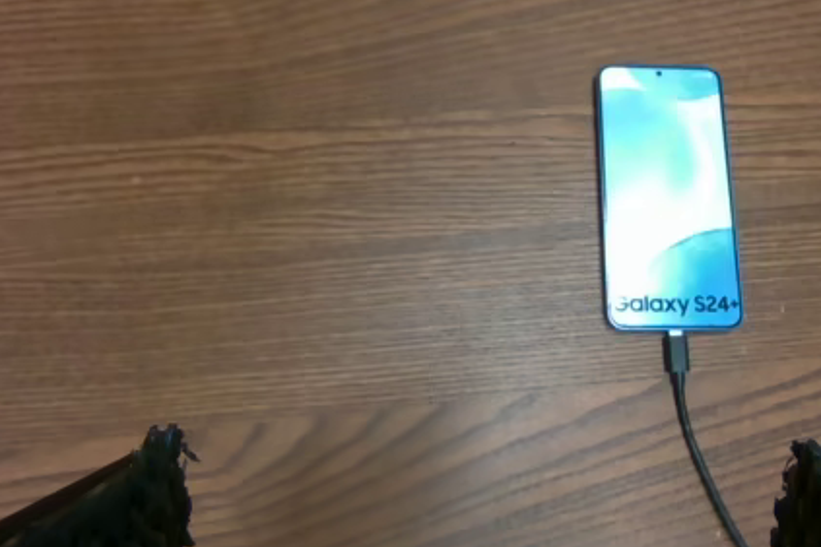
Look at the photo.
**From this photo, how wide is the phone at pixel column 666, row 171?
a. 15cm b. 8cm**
b

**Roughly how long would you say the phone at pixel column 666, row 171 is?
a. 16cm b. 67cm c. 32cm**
a

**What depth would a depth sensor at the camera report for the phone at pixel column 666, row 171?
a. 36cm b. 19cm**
a

